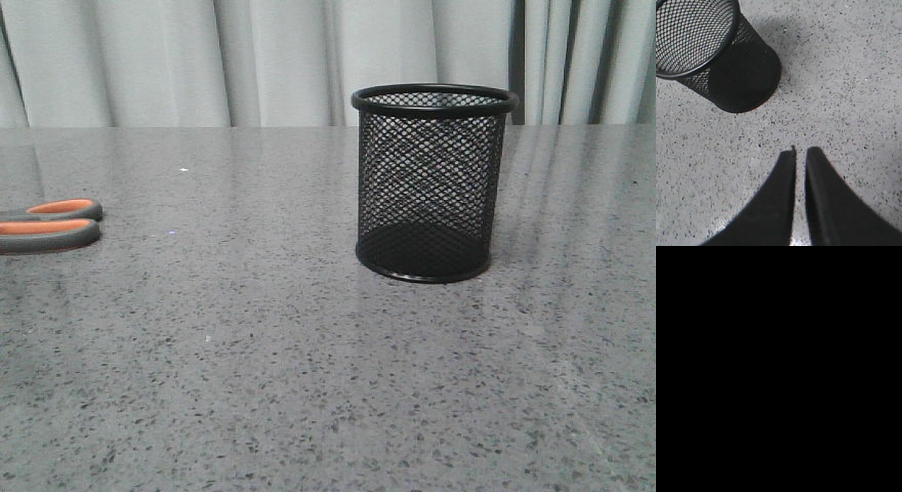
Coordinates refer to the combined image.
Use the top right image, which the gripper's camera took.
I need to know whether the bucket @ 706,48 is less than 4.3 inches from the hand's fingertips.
no
